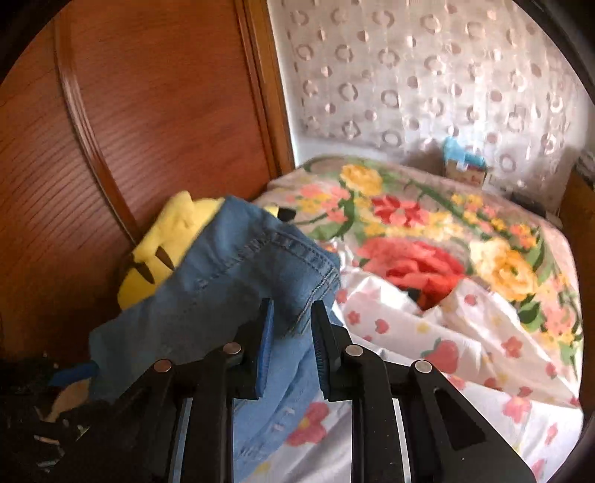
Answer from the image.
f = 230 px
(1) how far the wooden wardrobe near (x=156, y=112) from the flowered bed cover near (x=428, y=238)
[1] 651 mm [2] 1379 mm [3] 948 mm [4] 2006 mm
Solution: 3
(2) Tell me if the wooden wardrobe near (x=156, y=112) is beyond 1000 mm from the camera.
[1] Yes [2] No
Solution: 2
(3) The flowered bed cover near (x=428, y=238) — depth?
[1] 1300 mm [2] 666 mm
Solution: 2
